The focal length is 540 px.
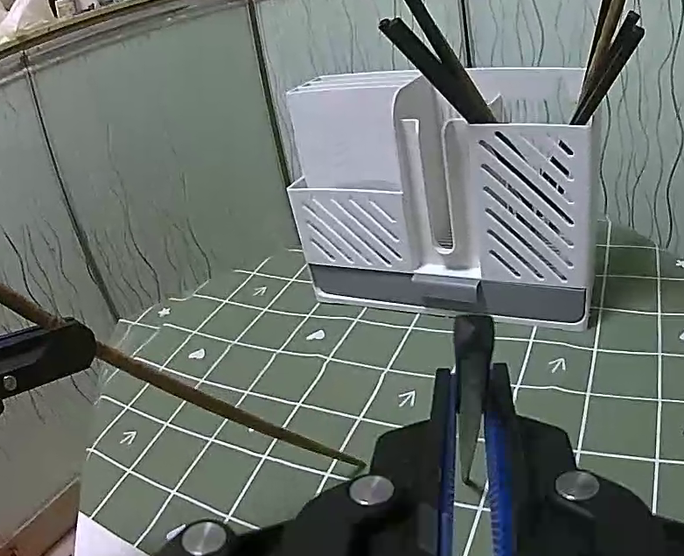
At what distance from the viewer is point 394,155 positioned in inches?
15.34

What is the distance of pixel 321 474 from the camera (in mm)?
322

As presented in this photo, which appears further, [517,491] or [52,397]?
[52,397]

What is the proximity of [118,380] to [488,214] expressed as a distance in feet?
1.125

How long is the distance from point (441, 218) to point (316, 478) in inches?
8.00

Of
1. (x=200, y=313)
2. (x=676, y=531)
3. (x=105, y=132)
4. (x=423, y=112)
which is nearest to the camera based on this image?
(x=676, y=531)

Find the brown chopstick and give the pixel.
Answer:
[208, 398]

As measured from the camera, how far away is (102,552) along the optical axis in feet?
0.975

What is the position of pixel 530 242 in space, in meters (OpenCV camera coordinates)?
(0.130, -0.025, 0.355)

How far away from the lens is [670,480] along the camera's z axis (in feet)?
0.812

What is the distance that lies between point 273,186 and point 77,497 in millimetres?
725

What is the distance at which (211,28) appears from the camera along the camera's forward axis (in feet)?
2.892

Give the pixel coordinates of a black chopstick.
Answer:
[472,350]

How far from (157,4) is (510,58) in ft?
1.922

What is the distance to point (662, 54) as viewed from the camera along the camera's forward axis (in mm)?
506

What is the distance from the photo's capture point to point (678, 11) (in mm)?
466

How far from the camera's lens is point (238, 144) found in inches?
39.25

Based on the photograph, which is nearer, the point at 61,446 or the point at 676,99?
the point at 676,99

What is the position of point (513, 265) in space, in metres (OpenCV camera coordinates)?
(0.122, -0.009, 0.373)
